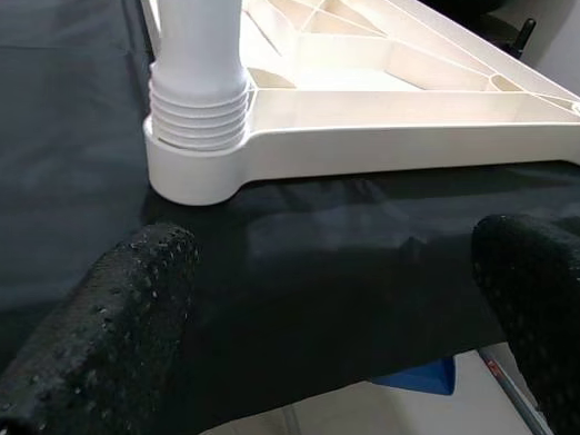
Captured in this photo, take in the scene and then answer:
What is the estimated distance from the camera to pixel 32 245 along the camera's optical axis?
6.98 inches

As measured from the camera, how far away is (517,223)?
9.1 cm

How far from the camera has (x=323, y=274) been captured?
0.683 ft

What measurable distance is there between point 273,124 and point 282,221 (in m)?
0.065

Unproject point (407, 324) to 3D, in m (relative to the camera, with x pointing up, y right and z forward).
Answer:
(-0.056, 0.062, 0.239)

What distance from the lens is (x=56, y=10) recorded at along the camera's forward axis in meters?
0.369

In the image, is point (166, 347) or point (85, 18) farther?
point (85, 18)

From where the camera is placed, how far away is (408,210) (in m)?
0.240

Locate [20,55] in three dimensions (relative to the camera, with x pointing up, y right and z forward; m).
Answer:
(0.107, -0.177, 0.298)

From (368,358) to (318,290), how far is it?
59 mm

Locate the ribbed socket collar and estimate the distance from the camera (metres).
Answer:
(198, 115), 0.191 metres

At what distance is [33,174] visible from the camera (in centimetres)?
20.7

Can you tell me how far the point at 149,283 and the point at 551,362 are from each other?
0.219 feet

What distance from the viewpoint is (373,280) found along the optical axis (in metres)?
0.218

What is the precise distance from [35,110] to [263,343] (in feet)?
0.577

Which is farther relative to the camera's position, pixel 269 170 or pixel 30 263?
pixel 269 170

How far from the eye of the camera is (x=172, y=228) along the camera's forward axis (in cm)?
9.4

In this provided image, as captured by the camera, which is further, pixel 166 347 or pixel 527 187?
pixel 527 187
